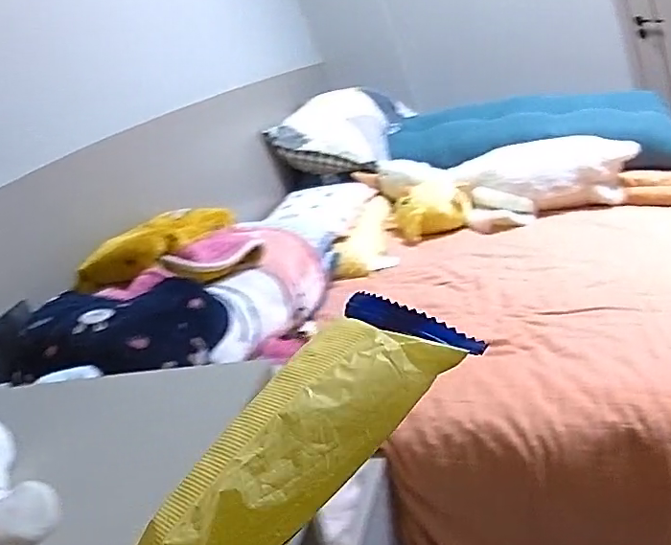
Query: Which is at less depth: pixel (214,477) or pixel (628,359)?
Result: pixel (214,477)
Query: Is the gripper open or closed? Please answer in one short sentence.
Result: The gripper's jaws cannot be clearly seen, so its state cannot be determined.
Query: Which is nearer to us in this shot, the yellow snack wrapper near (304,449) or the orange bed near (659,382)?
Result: the yellow snack wrapper
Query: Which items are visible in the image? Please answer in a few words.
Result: Bed, pillows, plush toys, clothing, yellow packet, door
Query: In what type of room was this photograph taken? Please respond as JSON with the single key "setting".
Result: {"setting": "bedroom"}
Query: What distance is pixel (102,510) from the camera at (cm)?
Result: 35.5 cm
